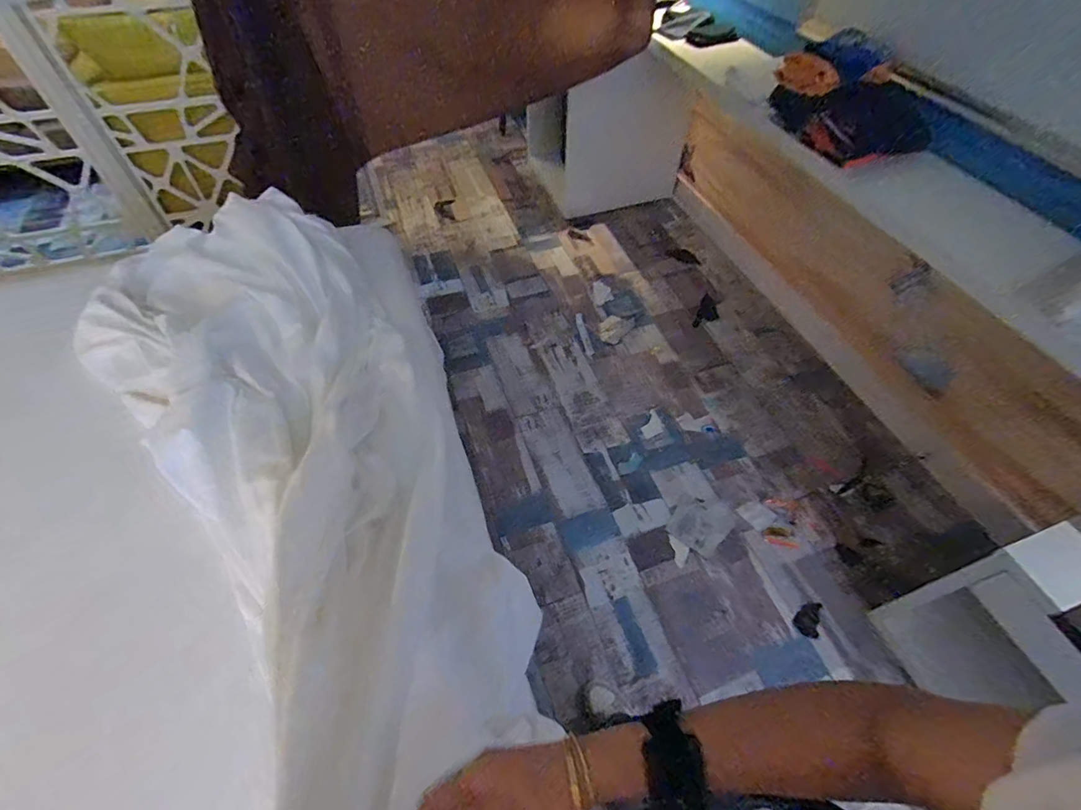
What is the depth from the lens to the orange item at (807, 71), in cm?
134.8
